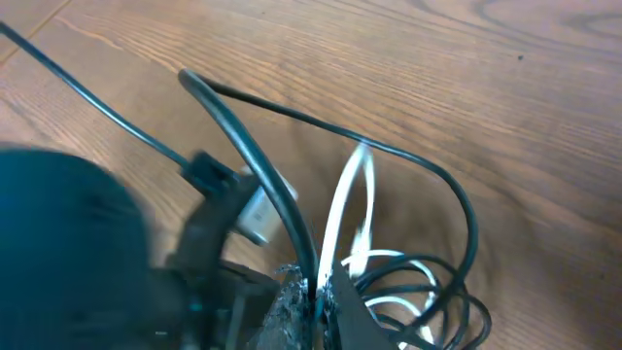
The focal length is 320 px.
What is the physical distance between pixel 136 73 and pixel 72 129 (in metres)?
0.137

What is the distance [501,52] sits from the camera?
0.363 m

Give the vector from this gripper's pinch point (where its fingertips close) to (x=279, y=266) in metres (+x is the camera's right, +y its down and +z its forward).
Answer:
(-0.029, 0.060, 0.226)

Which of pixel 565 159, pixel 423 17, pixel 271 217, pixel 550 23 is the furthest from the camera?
pixel 423 17

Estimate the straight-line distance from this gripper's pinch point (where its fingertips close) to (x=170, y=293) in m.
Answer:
0.086

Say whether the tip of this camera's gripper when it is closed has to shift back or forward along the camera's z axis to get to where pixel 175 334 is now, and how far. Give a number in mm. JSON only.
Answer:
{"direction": "forward", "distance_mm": 44}

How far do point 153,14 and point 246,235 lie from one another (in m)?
0.603

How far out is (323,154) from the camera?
36.5 cm

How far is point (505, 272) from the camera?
0.874ft

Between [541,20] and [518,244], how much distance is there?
0.275 metres

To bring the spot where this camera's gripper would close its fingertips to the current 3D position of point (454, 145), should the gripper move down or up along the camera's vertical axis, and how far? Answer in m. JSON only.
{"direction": "up", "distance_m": 0.064}

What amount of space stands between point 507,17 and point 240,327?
1.477 feet

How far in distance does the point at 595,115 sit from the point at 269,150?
0.338m

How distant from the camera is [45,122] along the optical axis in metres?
0.535

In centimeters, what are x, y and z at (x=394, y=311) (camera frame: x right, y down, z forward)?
(7.6, 12.1, 27.6)

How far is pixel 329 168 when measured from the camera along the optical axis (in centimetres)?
35.4

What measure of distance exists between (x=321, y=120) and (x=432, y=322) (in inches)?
9.61

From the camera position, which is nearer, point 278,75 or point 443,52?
point 443,52

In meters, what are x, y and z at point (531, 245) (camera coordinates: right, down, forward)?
(0.193, 0.062, 0.270)

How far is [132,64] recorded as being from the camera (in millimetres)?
546

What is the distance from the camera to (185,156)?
1.375ft

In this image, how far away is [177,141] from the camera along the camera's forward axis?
43.6 centimetres

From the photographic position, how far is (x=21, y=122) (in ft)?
1.821

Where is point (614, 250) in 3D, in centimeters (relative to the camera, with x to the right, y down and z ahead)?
(24.8, 6.2, 25.4)

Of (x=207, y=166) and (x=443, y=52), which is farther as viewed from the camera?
(x=443, y=52)

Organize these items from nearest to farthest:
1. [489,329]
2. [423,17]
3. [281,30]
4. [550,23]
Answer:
[489,329] < [550,23] < [423,17] < [281,30]
